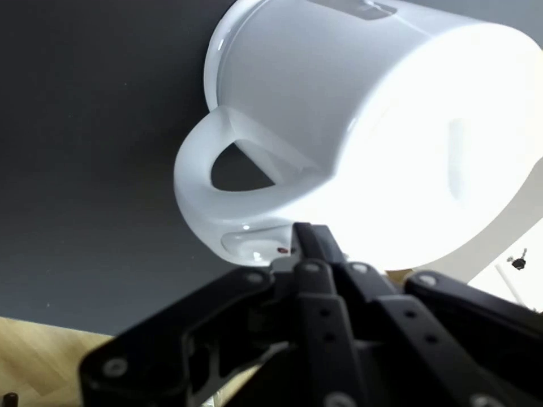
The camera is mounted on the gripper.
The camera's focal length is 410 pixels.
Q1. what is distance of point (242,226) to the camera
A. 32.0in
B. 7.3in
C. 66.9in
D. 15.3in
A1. B.

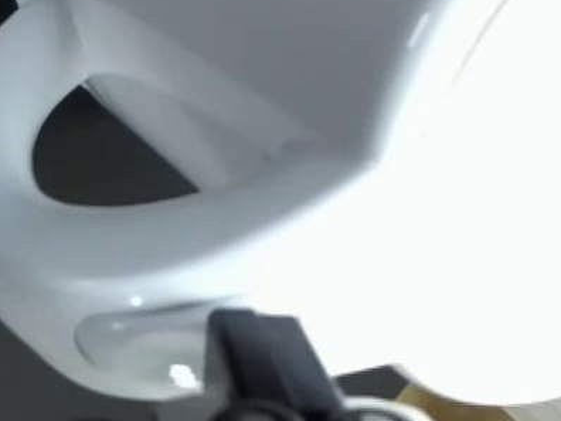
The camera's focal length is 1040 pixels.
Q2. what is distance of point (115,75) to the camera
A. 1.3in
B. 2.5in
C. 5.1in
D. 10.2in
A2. D.

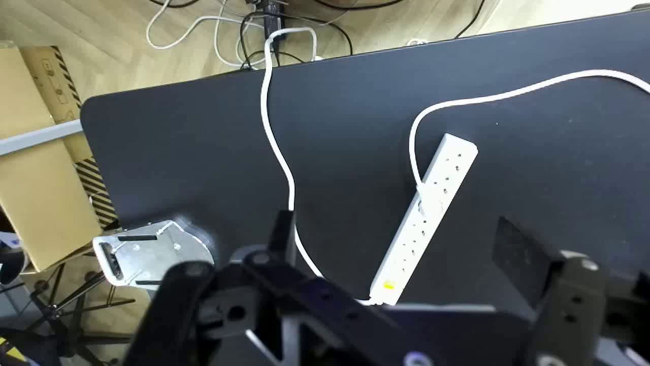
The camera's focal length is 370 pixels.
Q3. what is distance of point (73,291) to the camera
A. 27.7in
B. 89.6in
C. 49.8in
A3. B.

